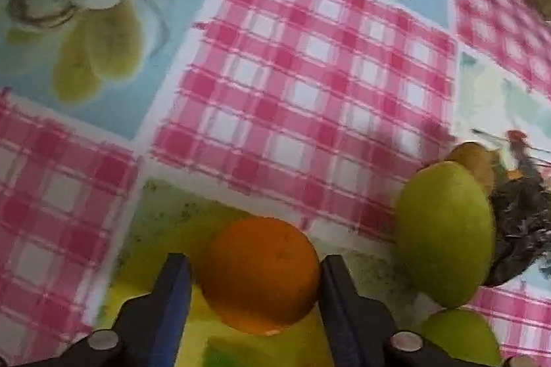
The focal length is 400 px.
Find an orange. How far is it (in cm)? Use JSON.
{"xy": [262, 274], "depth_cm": 10.2}
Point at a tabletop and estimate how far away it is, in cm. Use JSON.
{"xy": [308, 63], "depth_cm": 16.1}
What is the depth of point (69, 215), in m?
0.118
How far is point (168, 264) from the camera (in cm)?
10.7
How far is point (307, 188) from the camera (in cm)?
14.2
